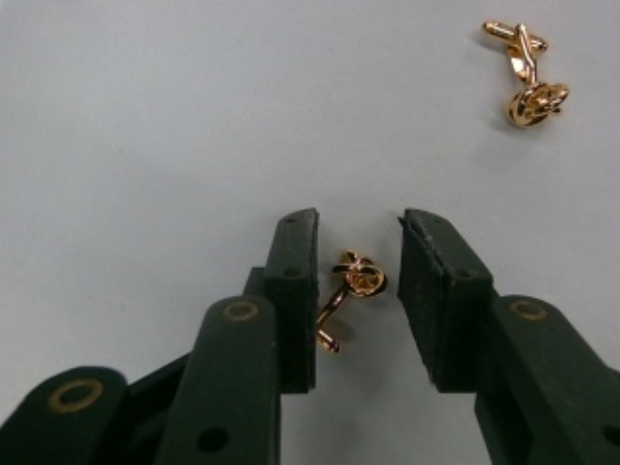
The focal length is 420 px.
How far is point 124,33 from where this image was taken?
0.372ft

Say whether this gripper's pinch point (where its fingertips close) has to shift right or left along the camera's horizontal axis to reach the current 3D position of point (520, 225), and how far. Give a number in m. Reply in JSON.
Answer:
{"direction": "right", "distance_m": 0.039}

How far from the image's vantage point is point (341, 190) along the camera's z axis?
0.11m

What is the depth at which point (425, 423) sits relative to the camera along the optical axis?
108 millimetres

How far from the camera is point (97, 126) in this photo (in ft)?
0.38

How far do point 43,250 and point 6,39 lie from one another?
0.06 m

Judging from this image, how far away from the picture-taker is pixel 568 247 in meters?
0.11

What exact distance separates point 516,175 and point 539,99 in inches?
0.75

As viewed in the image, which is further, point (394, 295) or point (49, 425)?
point (394, 295)

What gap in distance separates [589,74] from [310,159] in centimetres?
7.6

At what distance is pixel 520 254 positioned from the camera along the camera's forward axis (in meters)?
0.11

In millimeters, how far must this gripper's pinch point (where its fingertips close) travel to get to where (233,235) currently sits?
37

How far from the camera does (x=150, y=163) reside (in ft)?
0.37

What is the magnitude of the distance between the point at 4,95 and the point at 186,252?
0.06 metres

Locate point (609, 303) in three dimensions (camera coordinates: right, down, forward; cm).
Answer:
(7.9, 1.9, 10.6)

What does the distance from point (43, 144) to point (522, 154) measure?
12.6cm

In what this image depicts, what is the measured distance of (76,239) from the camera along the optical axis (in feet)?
0.38

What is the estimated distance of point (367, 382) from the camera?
110 millimetres

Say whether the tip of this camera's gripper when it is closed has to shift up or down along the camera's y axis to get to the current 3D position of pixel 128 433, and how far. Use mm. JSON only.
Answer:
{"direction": "down", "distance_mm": 19}

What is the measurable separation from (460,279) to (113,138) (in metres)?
0.10

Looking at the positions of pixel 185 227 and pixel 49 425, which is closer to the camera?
pixel 49 425

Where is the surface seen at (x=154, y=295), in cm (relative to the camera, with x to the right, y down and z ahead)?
(-4.1, 1.7, 11.4)

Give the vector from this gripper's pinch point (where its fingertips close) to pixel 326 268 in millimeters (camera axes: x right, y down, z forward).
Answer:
(-11, 1, -1)

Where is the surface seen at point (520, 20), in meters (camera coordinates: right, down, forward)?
(0.055, -0.055, 0.105)
